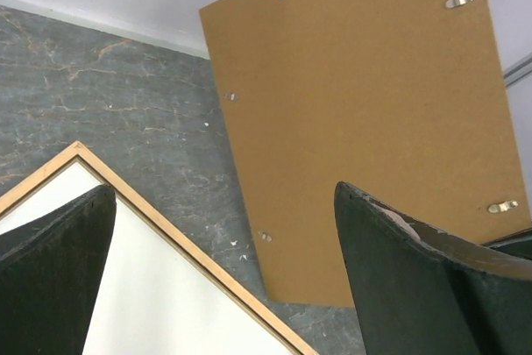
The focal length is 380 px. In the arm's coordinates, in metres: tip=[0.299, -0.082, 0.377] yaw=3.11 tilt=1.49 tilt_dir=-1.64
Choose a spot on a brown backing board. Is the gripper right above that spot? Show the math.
Brown backing board: pixel (358, 67)
Spot straight below the gripper: (95, 328)
Offset right in the picture ≈ 0.183 m
Offset up in the picture ≈ 0.216 m
Picture right, in the arm's axes = (cos(yaw), sin(yaw)) = (cos(3.11), sin(3.11)) = (-1.000, 0.032)
Picture up, in the arm's axes = (-sin(yaw), cos(yaw)) = (-0.032, -1.000)
Move = offset right · picture right + offset up · picture up = 0.183 · (-1.000, 0.032) + 0.216 · (-0.032, -1.000) = (-0.190, -0.210) m
New position = tip + move = (0.299, -0.082) + (-0.190, -0.210) = (0.109, -0.292) m
Length of the move = √((-0.190)² + (-0.210)²) = 0.283 m
Lined up (within 0.02 m)? 0.283 ≥ 0.02, so no
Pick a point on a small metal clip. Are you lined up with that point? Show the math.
Small metal clip: pixel (461, 0)
Spot straight below the gripper: (95, 328)
Offset right in the picture ≈ 0.212 m
Offset up in the picture ≈ 0.217 m
Picture right, in the arm's axes = (cos(yaw), sin(yaw)) = (cos(3.11), sin(3.11)) = (-1.000, 0.032)
Picture up, in the arm's axes = (-sin(yaw), cos(yaw)) = (-0.032, -1.000)
Move = offset right · picture right + offset up · picture up = 0.212 · (-1.000, 0.032) + 0.217 · (-0.032, -1.000) = (-0.219, -0.210) m
New position = tip + move = (0.299, -0.082) + (-0.219, -0.210) = (0.080, -0.292) m
Length of the move = √((-0.219)² + (-0.210)²) = 0.303 m
Lined up (within 0.02 m)? 0.303 ≥ 0.02, so no
